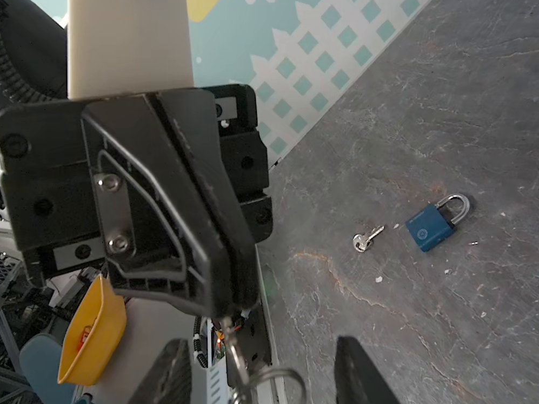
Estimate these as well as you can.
Suppose the picture is shown in a mirror. Does the small silver key located at 360,242 then appear on the left?

yes

Of the left or right border of the picture, which does the small silver key located at 360,242 sit nearer to?

right

